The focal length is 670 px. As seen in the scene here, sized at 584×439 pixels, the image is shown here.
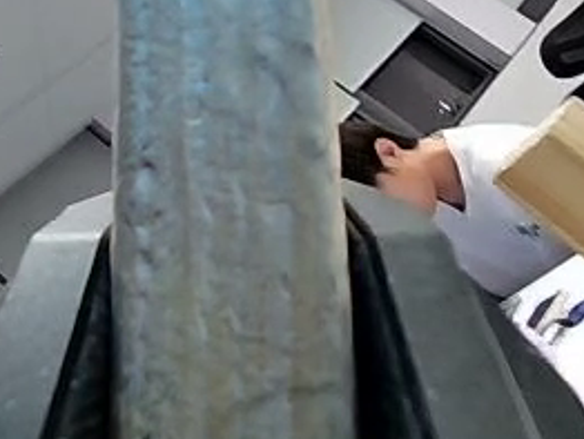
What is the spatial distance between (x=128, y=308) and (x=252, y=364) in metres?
0.013

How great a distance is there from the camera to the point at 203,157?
0.066 meters

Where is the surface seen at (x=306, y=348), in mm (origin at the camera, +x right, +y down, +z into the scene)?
(1, 12, 64)

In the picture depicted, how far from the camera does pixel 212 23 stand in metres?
0.068

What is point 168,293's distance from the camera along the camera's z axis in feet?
0.210

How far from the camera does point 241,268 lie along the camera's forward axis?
6.5cm

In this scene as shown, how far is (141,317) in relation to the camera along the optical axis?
0.064 meters

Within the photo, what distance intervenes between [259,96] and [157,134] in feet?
0.036

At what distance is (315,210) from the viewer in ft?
0.216

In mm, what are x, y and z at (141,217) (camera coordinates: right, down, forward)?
(-15, 0, 65)

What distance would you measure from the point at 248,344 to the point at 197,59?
1.13 inches

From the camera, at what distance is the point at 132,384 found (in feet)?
0.208

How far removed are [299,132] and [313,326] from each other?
1.9cm

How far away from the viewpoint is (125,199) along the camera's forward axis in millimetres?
65

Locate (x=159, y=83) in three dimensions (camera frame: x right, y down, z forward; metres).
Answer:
(-0.013, -0.014, 0.067)

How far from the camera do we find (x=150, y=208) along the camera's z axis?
0.065 m

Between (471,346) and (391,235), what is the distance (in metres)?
0.015
